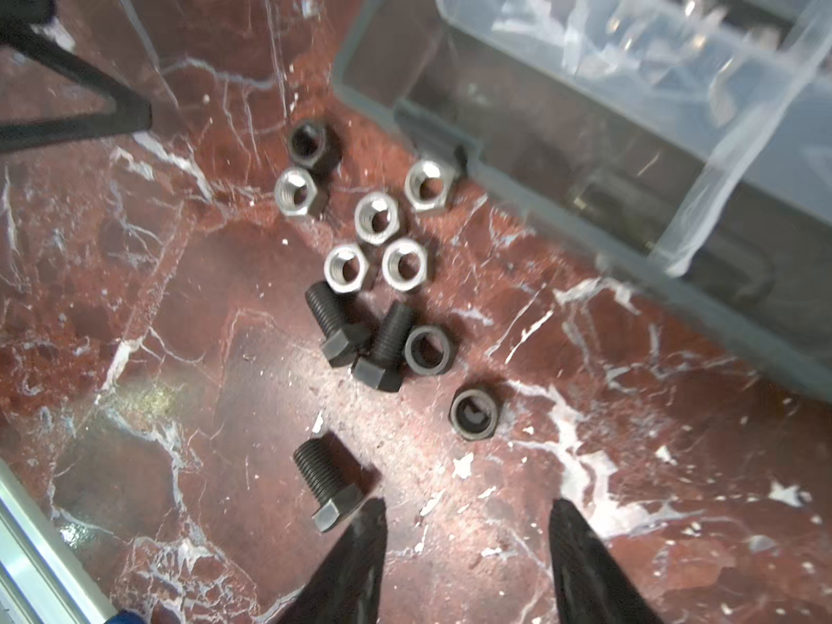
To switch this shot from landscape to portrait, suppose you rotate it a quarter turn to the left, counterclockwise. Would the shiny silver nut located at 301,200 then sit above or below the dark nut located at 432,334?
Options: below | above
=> below
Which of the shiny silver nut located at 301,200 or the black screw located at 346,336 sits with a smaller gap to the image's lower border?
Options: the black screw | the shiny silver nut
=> the black screw
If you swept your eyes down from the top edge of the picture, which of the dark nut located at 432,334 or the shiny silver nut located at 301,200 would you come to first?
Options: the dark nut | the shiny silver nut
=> the shiny silver nut
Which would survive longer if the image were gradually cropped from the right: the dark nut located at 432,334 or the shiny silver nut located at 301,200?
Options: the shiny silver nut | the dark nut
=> the shiny silver nut
